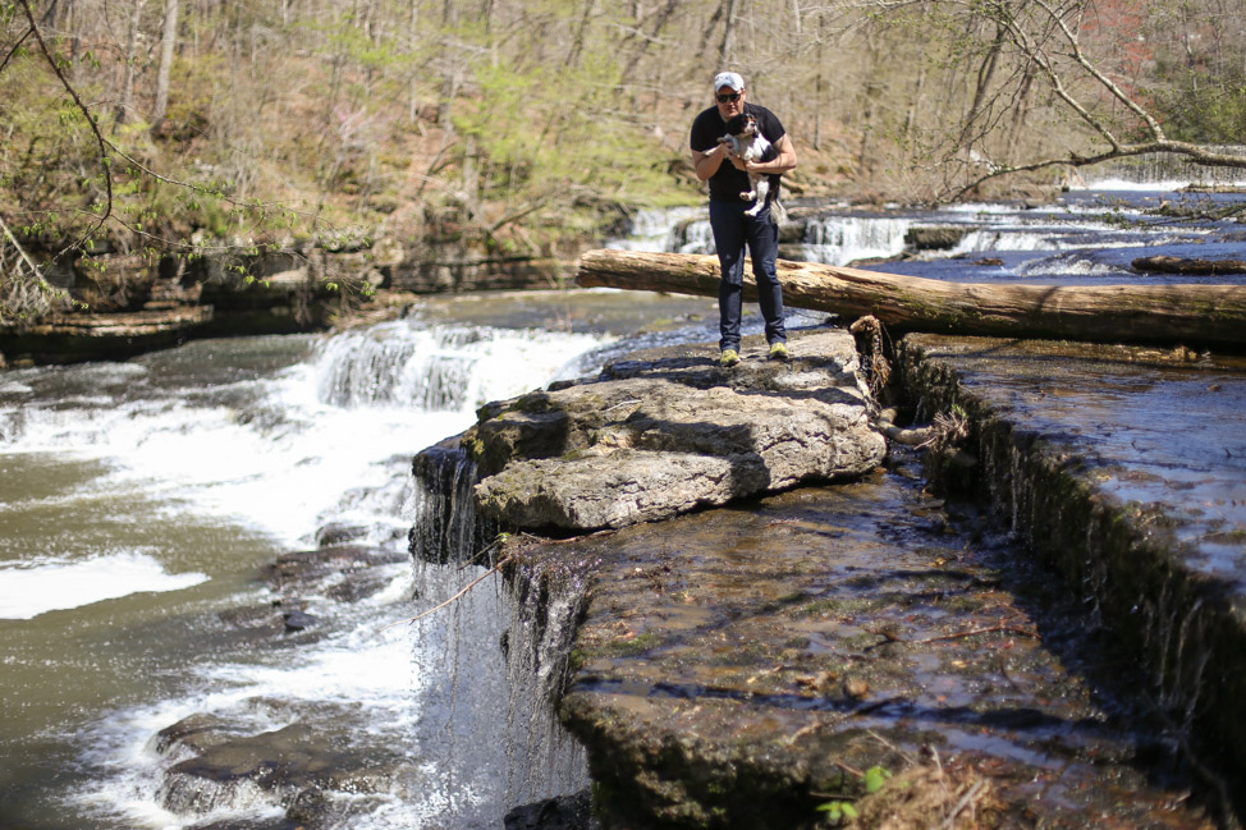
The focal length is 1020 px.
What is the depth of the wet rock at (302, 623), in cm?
824.2
